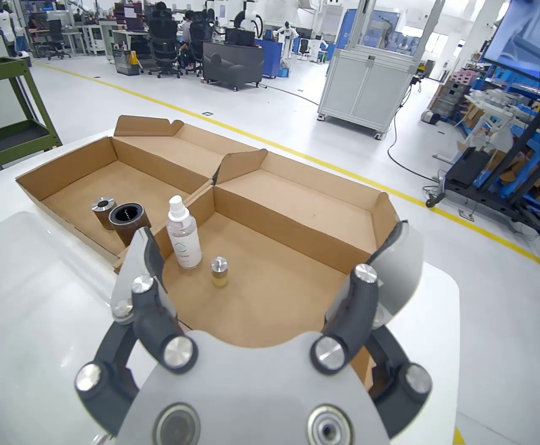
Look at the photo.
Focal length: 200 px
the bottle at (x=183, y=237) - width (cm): 4
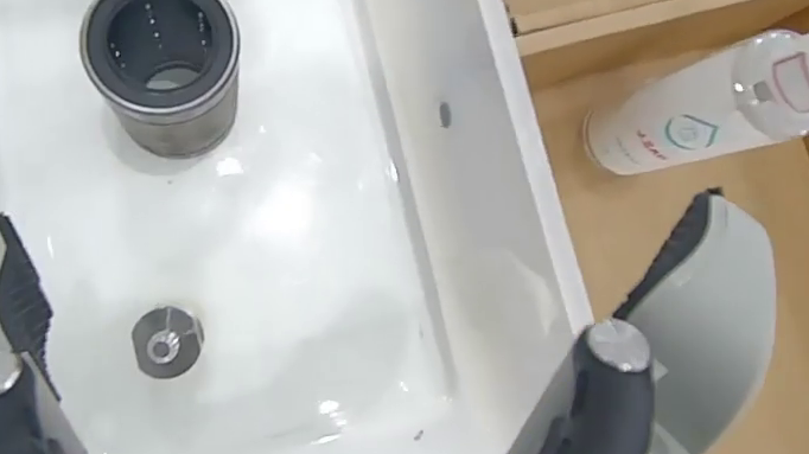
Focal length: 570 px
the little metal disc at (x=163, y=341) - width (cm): 2
